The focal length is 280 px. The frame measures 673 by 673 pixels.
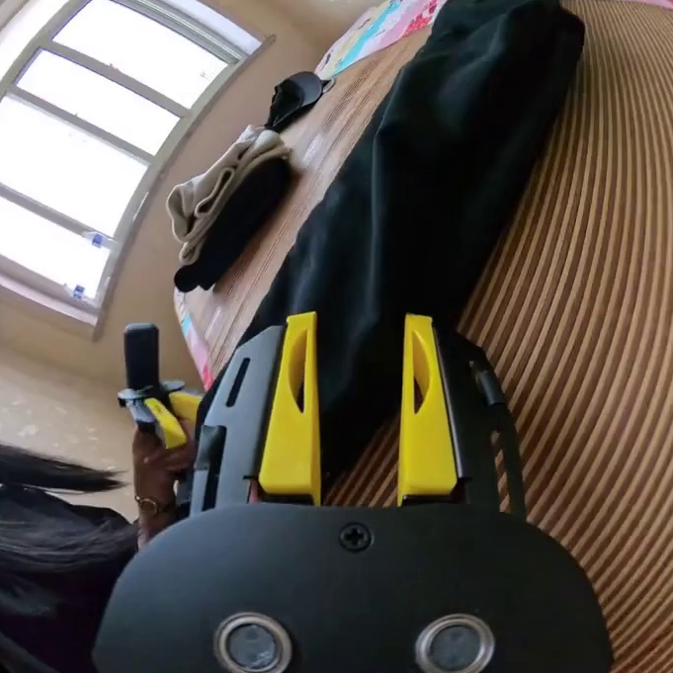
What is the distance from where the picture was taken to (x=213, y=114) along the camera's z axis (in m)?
1.001

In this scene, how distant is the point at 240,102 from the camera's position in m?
1.029

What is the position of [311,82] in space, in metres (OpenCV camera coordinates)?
(-0.077, -0.688, 0.558)

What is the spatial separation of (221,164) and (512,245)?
0.462 metres

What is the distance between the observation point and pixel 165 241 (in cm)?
114.2

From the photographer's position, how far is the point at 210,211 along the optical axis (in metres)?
0.419

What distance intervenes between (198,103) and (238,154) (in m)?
1.241

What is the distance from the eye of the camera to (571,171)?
120 millimetres

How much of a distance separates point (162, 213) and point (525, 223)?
56.36 inches

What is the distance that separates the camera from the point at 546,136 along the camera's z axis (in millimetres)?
134

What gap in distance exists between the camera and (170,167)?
101.9 centimetres

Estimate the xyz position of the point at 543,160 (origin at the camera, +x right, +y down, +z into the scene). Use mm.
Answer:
(145, -123, 136)

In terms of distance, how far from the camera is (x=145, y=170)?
41.57 inches

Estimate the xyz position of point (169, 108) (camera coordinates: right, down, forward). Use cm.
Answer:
(-90.5, -118.3, 99.4)

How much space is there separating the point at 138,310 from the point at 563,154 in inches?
61.68

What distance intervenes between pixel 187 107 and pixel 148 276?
0.944 m

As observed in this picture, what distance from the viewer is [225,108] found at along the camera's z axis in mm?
1012

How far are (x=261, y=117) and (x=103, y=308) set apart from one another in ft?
4.065
